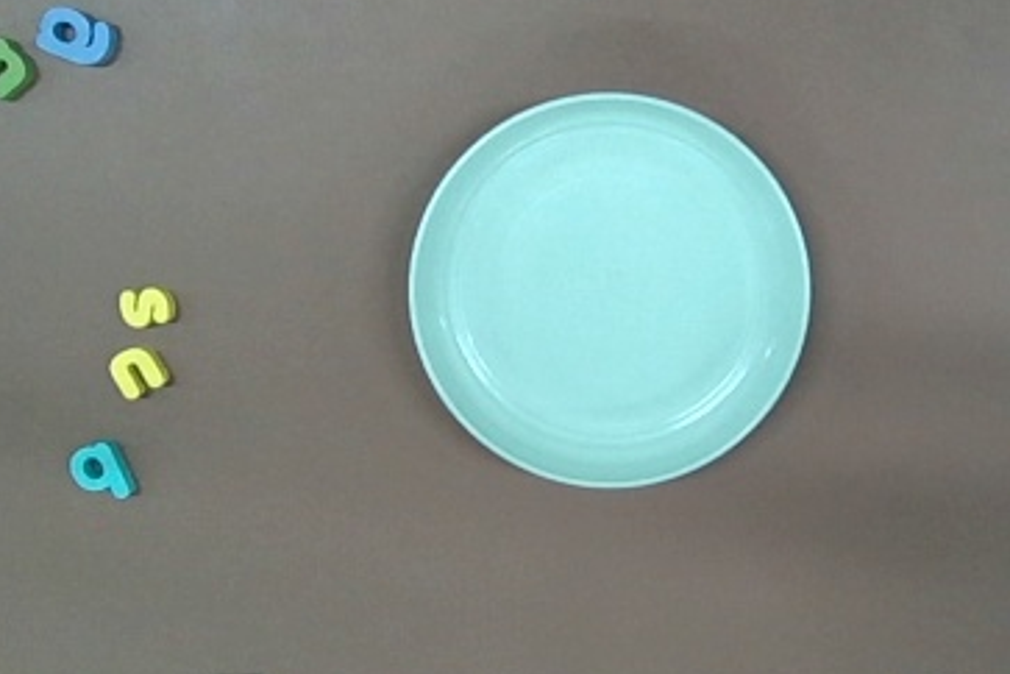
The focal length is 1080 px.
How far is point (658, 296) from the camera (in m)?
0.555
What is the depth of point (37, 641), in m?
0.585
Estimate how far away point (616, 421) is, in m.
0.565
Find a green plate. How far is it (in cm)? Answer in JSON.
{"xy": [613, 291], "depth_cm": 55.5}
